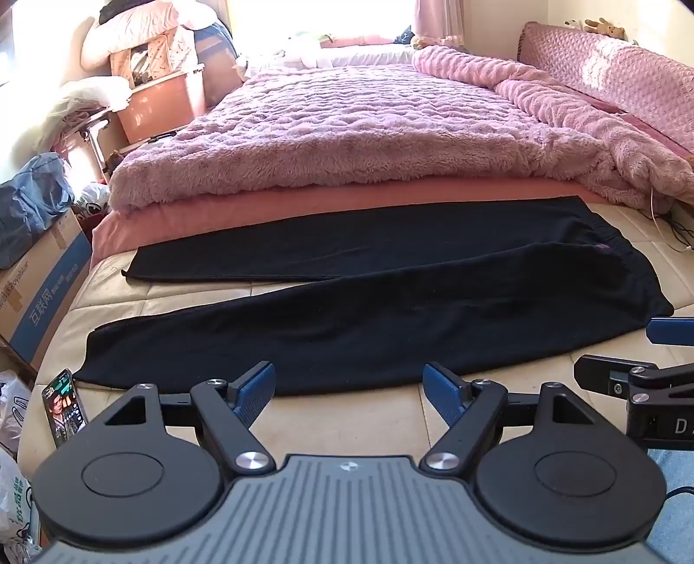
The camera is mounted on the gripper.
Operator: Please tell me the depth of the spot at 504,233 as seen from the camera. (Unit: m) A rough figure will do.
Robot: It's 0.47 metres away.
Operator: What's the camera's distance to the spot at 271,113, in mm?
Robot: Close to 923 millimetres.
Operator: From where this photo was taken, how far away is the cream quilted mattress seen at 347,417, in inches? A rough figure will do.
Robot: Depth: 12 inches.
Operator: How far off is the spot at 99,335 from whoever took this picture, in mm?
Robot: Roughly 371 millimetres from the viewpoint.
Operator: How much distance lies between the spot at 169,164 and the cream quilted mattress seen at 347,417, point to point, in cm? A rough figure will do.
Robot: 56 centimetres or so.
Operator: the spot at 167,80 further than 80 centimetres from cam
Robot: Yes
